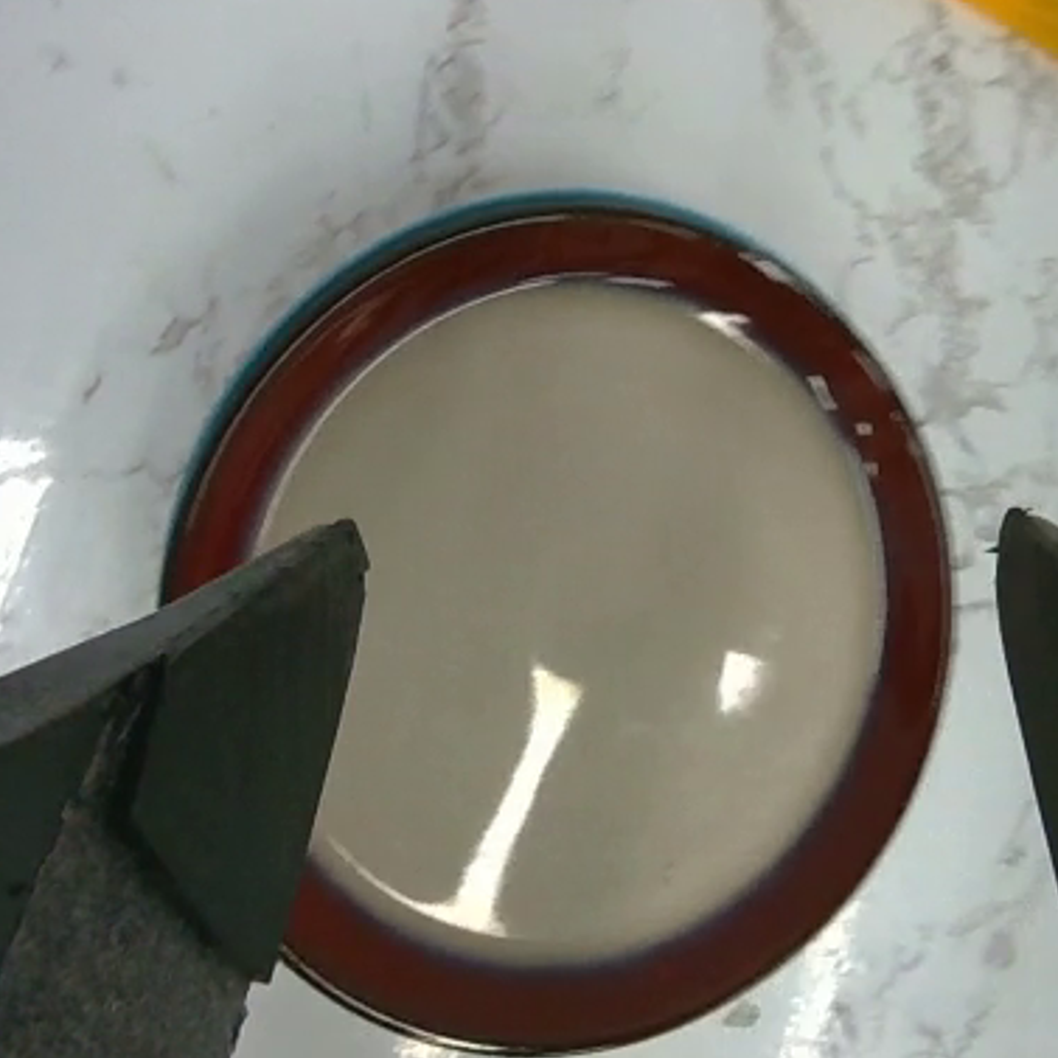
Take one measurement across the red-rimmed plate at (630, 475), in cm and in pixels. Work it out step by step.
Actual size ≈ 20.3 cm
Opposite edges: (442, 223), (708, 1010)
Size in the image = sqrt((708 - 442)^2 + (1010 - 223)^2) = 831 px
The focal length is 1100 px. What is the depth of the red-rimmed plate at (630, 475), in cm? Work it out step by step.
Depth = focal length * actual size / size in the image = 1100 * 20.3 / 831 = 26.9 cm
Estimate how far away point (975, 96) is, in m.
0.359
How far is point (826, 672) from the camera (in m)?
0.311
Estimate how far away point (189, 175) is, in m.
0.262
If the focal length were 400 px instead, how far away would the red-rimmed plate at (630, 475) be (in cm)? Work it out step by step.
Depth = focal length * actual size / size in the image = 400 * 20.3 / 831 = 9.8 cm
